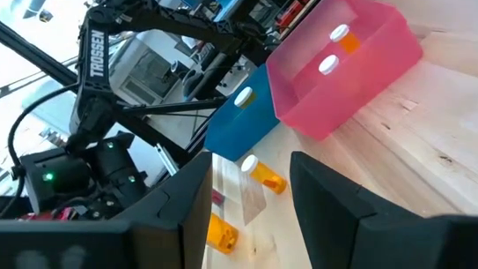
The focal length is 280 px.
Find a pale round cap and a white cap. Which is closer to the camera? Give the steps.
Pale round cap: at (246, 93), depth ≈ 56.2 cm
White cap: at (341, 31), depth ≈ 40.0 cm
Depths: 40.0 < 56.2
Closer to the camera: white cap
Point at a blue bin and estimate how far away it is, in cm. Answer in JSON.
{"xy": [239, 126], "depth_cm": 54.4}
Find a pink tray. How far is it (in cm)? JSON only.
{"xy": [318, 100], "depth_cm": 36.5}
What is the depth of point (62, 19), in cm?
343.5
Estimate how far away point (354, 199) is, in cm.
6.5
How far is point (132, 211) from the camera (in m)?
0.062
